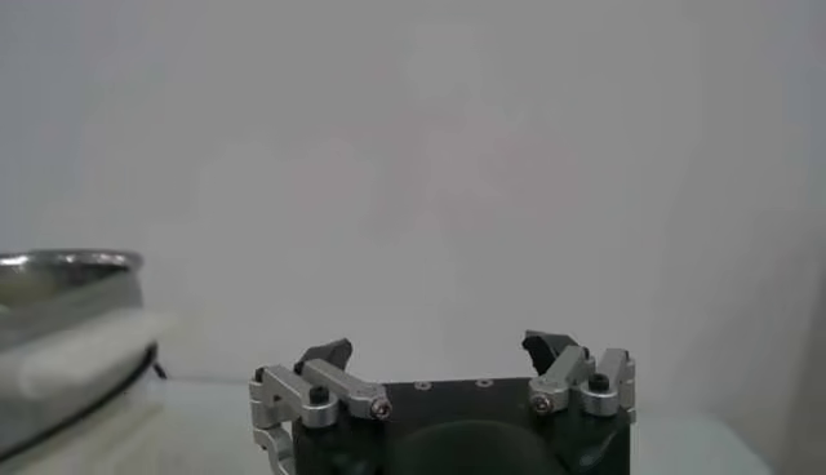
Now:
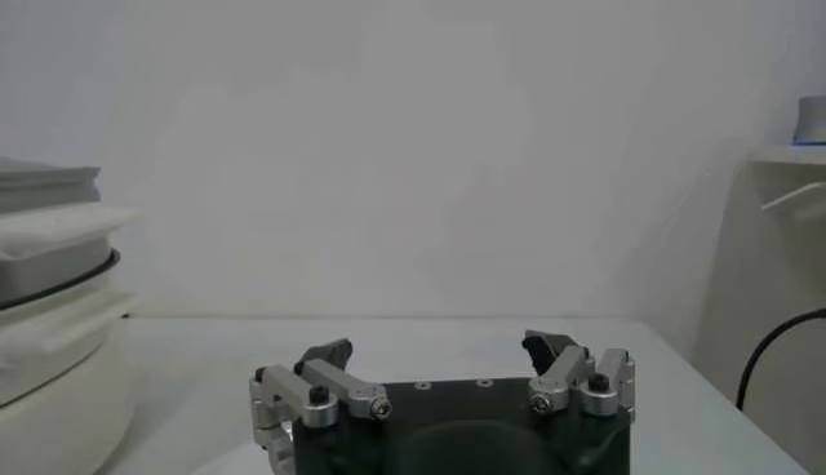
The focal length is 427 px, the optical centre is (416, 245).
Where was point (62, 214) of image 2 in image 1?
[97, 339]
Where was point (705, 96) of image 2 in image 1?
[791, 168]
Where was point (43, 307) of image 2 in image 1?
[71, 437]
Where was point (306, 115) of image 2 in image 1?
[351, 184]
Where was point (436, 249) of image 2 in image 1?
[484, 325]
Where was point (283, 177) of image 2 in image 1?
[325, 245]
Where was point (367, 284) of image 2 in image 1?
[408, 358]
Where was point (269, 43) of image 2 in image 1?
[315, 112]
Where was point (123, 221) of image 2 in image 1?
[159, 333]
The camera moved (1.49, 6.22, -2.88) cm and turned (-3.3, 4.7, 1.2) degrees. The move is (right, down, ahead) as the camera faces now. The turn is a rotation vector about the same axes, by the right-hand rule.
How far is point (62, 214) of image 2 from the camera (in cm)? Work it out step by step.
Same point in image 1: (97, 339)
Lens distortion: small
With the camera's turn undone = (97, 339) rotated by (3.3, -4.7, -1.2) degrees = (45, 326)
Shift in y = 326 − 214 = 112 px
Pixels from centre = 326 − 245 = 81 px
Depth = (focal length × move down − pixels from centre × move ahead) ÷ shift = (427 × 6.22 − 81 × (-2.88)) ÷ 112 = (2655.94 − (-233.28)) ÷ 112 = 2889.22 ÷ 112 = 25.8 cm
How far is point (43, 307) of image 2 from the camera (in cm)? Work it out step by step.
Same point in image 1: (71, 437)
Lens distortion: small
With the camera's turn undone = (71, 437) rotated by (3.3, -4.7, -1.2) degrees = (23, 429)
Shift in y = 429 − 307 = 122 px
Pixels from centre = 429 − 245 = 184 px
Depth = (focal length × move down − pixels from centre × move ahead) ÷ shift = (427 × 6.22 − 184 × (-2.88)) ÷ 122 = (2655.94 − (-529.92)) ÷ 122 = 3185.86 ÷ 122 = 26.1 cm
